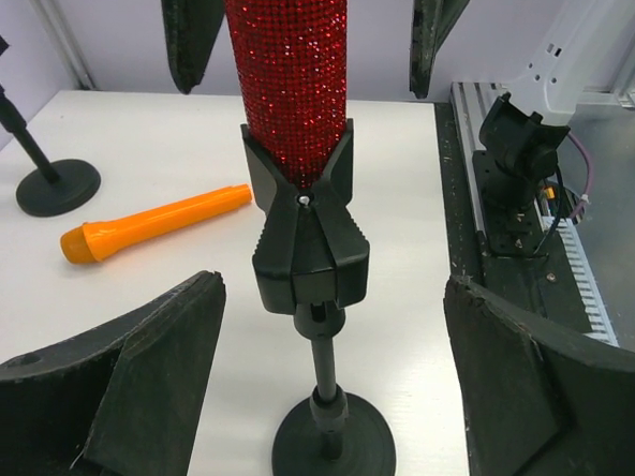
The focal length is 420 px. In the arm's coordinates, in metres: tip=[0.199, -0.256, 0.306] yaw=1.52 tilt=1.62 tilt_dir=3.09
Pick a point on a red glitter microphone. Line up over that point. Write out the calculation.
Red glitter microphone: at (284, 16)
Where the gripper would land: (332, 282)
Offset right in the image ≈ -0.010 m
Offset up in the image ≈ 0.039 m
Image right, in the arm's axes = (cos(yaw), sin(yaw)) = (cos(1.52), sin(1.52)) = (0.051, 0.999)
Image up, in the arm's axes = (-sin(yaw), cos(yaw)) = (-0.999, 0.051)
Move = offset right * image right + offset up * image up = -0.010 * (0.051, 0.999) + 0.039 * (-0.999, 0.051) = (-0.039, -0.008) m
New position = tip + move = (0.199, -0.256) + (-0.039, -0.008) = (0.160, -0.264) m
Length of the move = sqrt((-0.039)^2 + (-0.008)^2) = 0.040 m
Lined up already (within 0.02 m)? 0.040 >= 0.02, so no
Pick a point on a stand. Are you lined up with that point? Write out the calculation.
Stand: at (321, 452)
Where the gripper would land: (332, 282)
Offset right in the image ≈ -0.026 m
Offset up in the image ≈ 0.015 m (measured parallel to the ground, though from here the point appears below the landing spot)
Image right, in the arm's axes = (cos(yaw), sin(yaw)) = (cos(1.52), sin(1.52)) = (0.051, 0.999)
Image up, in the arm's axes = (-sin(yaw), cos(yaw)) = (-0.999, 0.051)
Move = offset right * image right + offset up * image up = -0.026 * (0.051, 0.999) + 0.015 * (-0.999, 0.051) = (-0.016, -0.025) m
New position = tip + move = (0.199, -0.256) + (-0.016, -0.025) = (0.183, -0.281) m
Length of the move = sqrt((-0.016)^2 + (-0.025)^2) = 0.030 m
Lined up (within 0.02 m)? 0.030 >= 0.02, so no
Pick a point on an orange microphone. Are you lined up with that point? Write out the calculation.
Orange microphone: at (89, 243)
Where the gripper would land: (332, 282)
Offset right in the image ≈ -0.299 m
Offset up in the image ≈ 0.235 m
Image right, in the arm's axes = (cos(yaw), sin(yaw)) = (cos(1.52), sin(1.52)) = (0.051, 0.999)
Image up, in the arm's axes = (-sin(yaw), cos(yaw)) = (-0.999, 0.051)
Move = offset right * image right + offset up * image up = -0.299 * (0.051, 0.999) + 0.235 * (-0.999, 0.051) = (-0.250, -0.287) m
New position = tip + move = (0.199, -0.256) + (-0.250, -0.287) = (-0.051, -0.543) m
Length of the move = sqrt((-0.250)^2 + (-0.287)^2) = 0.381 m
Lined up (within 0.02 m)? 0.381 >= 0.02, so no
